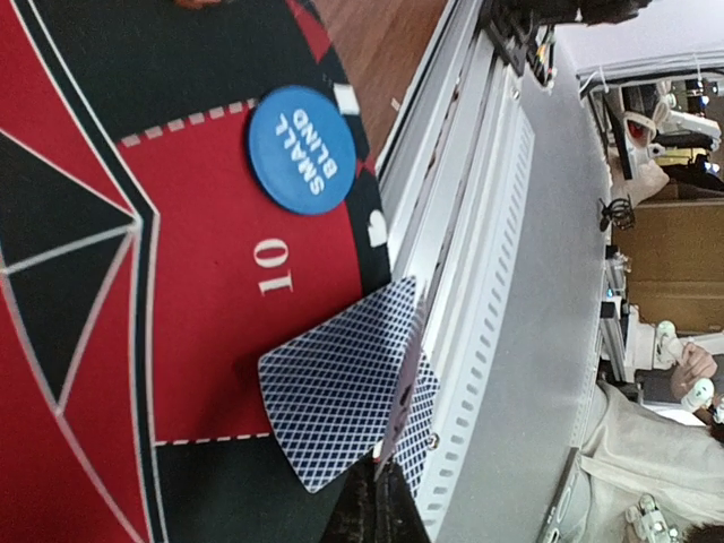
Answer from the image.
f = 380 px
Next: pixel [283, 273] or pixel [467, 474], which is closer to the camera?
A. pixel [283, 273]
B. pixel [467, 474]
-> A
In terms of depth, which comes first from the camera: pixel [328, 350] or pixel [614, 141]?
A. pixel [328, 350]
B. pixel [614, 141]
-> A
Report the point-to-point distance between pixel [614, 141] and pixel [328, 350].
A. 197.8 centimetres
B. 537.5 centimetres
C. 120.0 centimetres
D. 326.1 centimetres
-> C
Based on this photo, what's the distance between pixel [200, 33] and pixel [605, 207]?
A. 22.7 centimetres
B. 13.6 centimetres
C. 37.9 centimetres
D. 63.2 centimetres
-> D
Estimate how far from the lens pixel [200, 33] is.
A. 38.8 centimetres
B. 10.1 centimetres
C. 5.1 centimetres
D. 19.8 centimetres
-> B
